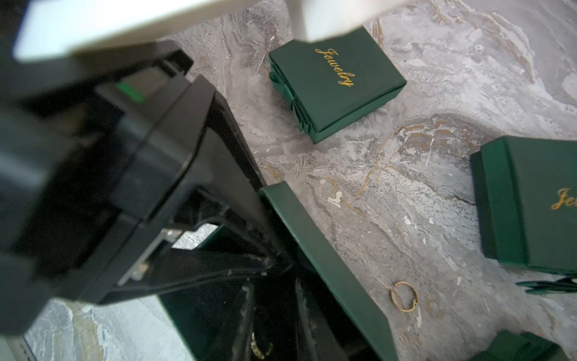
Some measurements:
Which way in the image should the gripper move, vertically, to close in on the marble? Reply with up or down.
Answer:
up
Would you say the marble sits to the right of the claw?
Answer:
Yes
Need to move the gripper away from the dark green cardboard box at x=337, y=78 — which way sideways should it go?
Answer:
left
